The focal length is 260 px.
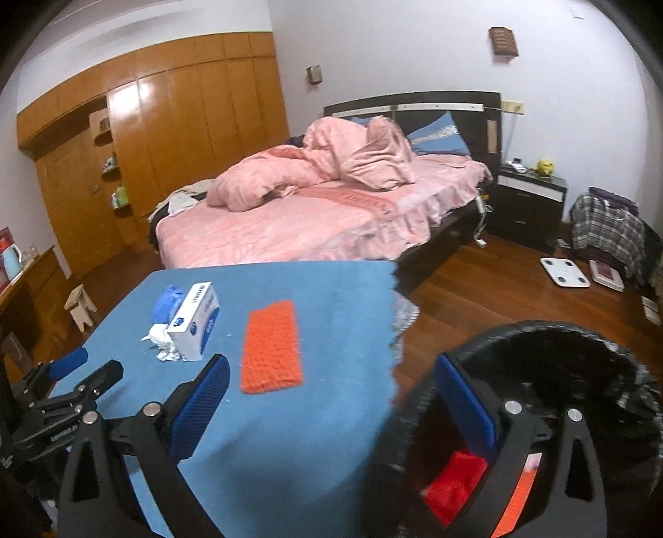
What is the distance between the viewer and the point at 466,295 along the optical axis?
1066 millimetres

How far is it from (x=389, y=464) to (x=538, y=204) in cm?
166.7

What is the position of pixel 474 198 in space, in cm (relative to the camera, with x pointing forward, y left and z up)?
(126.8, -83.5, 49.4)

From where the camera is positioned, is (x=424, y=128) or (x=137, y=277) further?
(x=137, y=277)

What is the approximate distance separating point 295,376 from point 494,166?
6.500 feet

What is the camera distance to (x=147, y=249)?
96.10 inches

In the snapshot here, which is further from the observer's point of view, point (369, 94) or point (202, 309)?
point (369, 94)

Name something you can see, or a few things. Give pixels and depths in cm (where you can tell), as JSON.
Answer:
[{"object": "black nightstand", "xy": [530, 202], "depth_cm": 115.5}, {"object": "wood floor", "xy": [477, 290], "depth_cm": 108.0}, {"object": "bathroom scale", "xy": [565, 272]}]

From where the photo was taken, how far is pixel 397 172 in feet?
3.231

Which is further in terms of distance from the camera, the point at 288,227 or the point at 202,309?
the point at 288,227

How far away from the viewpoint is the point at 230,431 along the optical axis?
20.7 cm

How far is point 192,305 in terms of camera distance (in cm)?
29.9

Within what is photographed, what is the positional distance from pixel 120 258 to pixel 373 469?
11.740 feet

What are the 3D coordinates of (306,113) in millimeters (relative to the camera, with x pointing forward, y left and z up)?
(2730, 323, 2178)

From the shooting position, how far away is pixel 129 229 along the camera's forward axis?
233.8 centimetres

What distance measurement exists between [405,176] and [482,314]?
0.687 meters

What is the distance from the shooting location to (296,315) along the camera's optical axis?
342 millimetres

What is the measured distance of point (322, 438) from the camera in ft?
0.647
